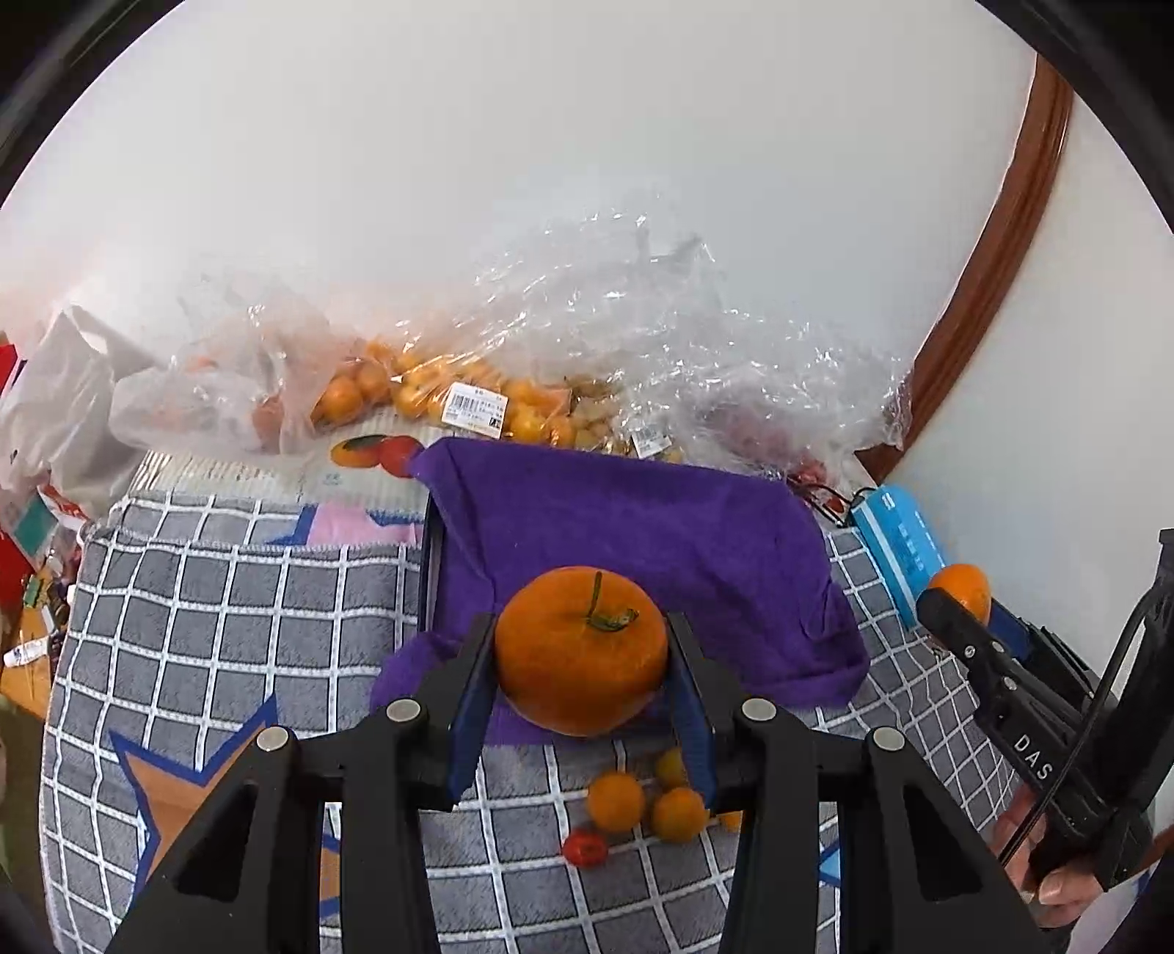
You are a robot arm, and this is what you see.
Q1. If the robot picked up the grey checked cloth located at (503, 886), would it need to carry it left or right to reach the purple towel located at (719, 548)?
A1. right

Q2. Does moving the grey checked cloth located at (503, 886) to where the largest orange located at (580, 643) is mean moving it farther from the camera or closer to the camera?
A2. closer

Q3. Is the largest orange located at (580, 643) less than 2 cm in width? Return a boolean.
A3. False

